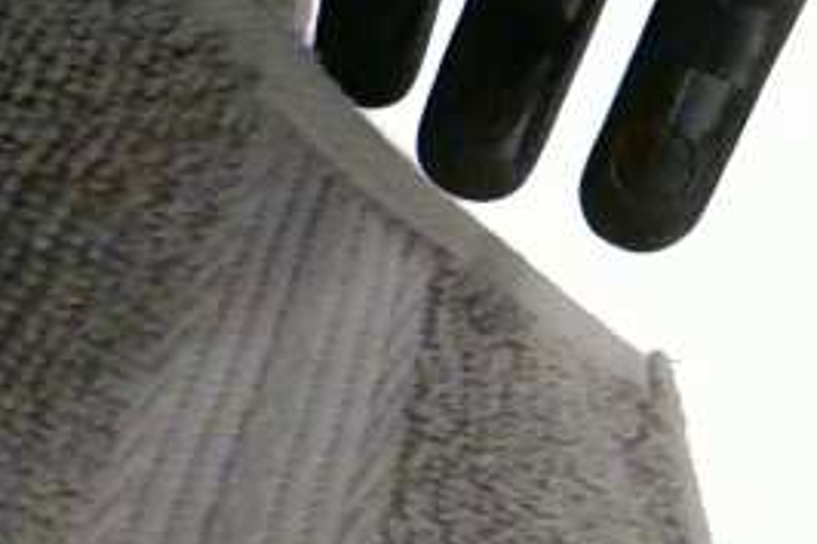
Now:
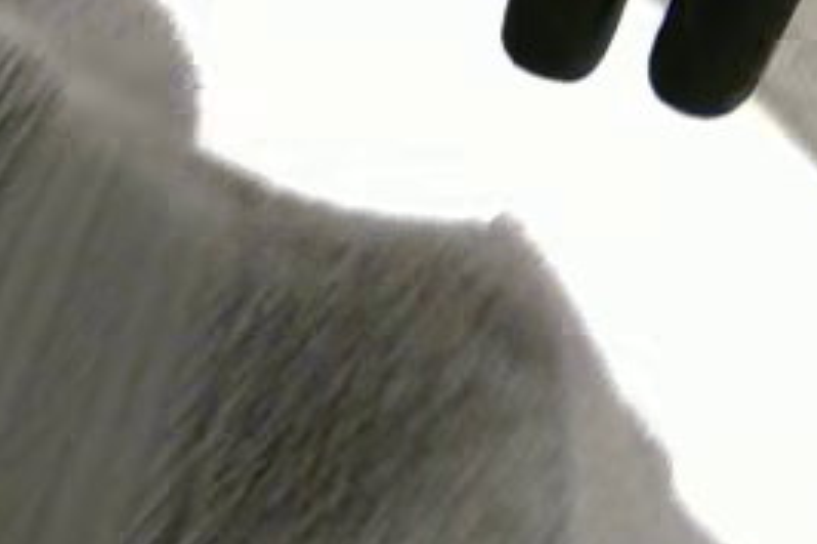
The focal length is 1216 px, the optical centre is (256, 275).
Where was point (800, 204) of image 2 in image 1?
out of view
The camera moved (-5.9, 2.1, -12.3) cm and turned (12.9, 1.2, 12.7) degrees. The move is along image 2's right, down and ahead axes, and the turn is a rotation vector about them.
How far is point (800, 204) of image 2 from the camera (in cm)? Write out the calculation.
Same point in image 1: out of view, so can't triangulate
Estimated depth ≈ 57.8 cm
